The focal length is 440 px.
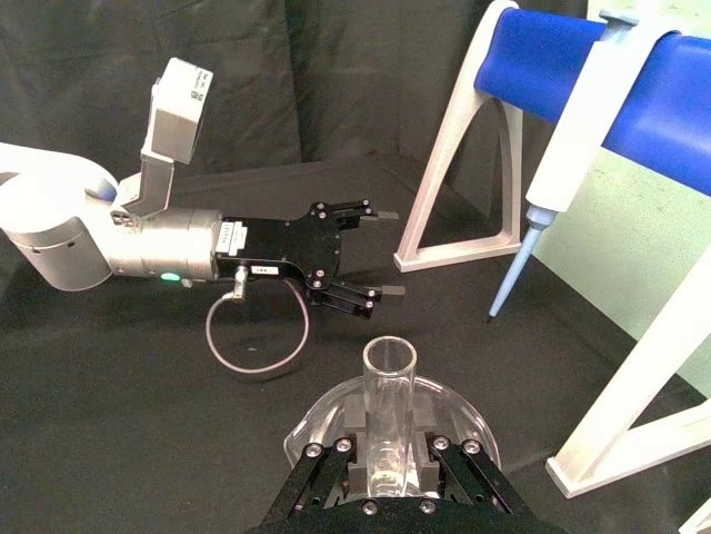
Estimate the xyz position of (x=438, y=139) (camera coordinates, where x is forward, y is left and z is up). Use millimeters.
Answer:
(448, -86, 131)

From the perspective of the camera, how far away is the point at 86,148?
0.66 metres

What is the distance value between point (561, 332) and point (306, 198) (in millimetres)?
400

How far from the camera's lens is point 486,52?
0.40 m

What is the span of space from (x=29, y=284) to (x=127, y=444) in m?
0.27

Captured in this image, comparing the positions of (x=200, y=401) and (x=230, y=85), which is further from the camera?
(x=230, y=85)

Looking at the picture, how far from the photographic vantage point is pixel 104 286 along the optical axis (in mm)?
481

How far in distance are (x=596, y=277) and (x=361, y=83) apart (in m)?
0.55

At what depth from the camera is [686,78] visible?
0.779ft

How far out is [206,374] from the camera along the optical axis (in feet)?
1.26

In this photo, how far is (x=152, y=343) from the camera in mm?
412

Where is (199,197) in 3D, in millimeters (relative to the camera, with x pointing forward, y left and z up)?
(668, 237, 108)

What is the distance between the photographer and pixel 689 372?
0.65 metres

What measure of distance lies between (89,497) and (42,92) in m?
0.56

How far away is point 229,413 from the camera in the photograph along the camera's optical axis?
1.149 feet

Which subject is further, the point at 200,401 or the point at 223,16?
the point at 223,16

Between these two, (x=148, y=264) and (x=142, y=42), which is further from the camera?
(x=142, y=42)

